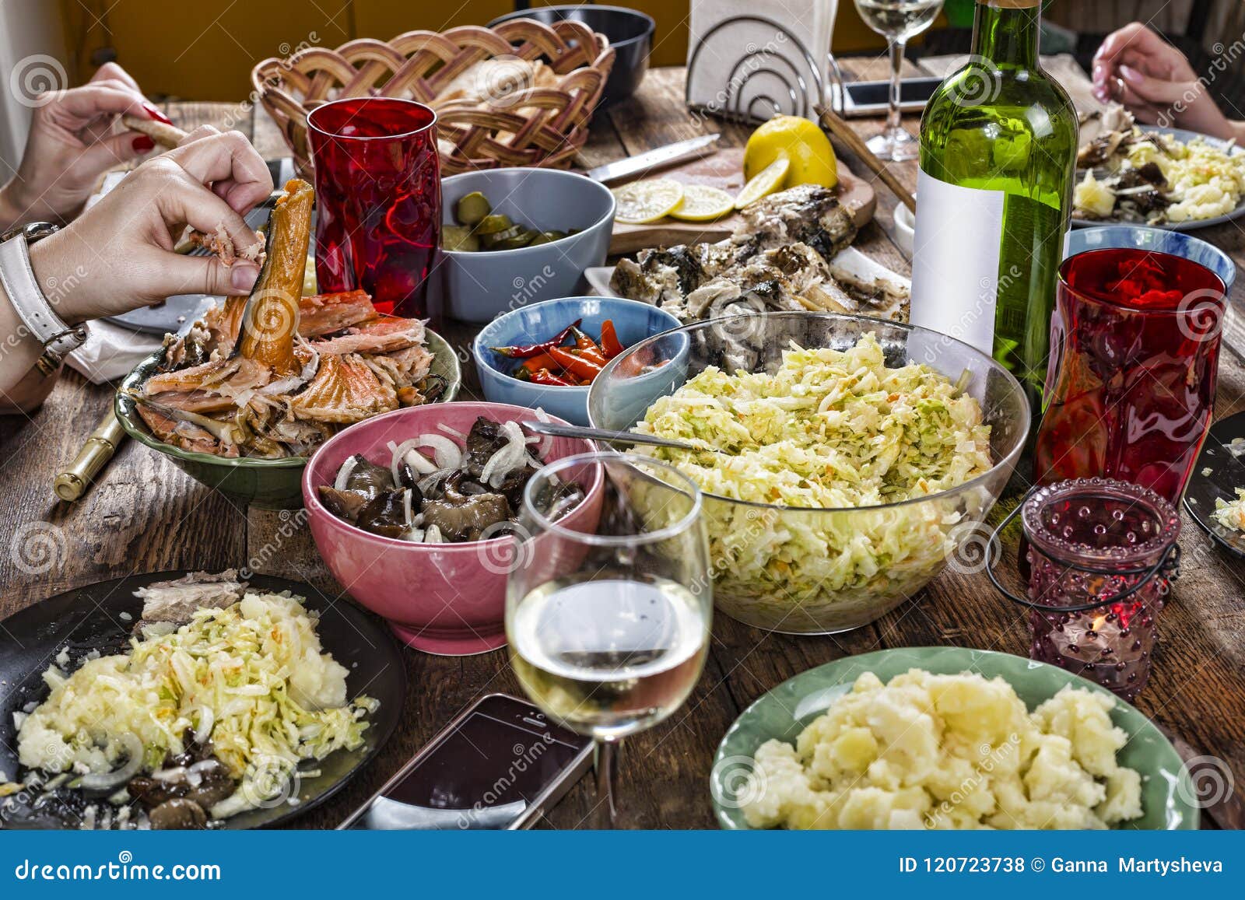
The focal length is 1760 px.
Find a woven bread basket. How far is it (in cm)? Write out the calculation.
Location: (433, 66)
Opposite edges: (253, 84), (601, 89)
Size in the image = sqrt((601 - 253)**2 + (89 - 84)**2) = 348 px
True size ~ 30.8 cm
Depth = focal length * true size / size in the image = 1760 * 30.8 / 348 = 155.8 cm
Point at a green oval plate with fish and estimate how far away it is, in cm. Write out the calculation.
Location: (254, 468)
Opposite edges: (128, 433), (456, 393)
Size in the image = sqrt((456 - 128)**2 + (433 - 393)**2) = 330 px
True size ~ 19.2 cm
Depth = focal length * true size / size in the image = 1760 * 19.2 / 330 = 102.4 cm
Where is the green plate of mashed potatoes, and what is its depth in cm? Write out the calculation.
Location: (945, 748)
Opposite edges: (721, 744), (1180, 759)
Size in the image = sqrt((1180 - 721)**2 + (759 - 744)**2) = 459 px
True size ~ 20.7 cm
Depth = focal length * true size / size in the image = 1760 * 20.7 / 459 = 79.4 cm
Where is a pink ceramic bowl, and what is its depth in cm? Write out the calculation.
Location: (427, 572)
Opposite edges: (373, 420), (477, 651)
Size in the image = sqrt((477 - 373)**2 + (651 - 420)**2) = 253 px
True size ~ 13.1 cm
Depth = focal length * true size / size in the image = 1760 * 13.1 / 253 = 91.1 cm
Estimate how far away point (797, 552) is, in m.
0.88
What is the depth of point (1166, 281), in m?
0.96
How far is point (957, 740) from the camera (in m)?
0.80
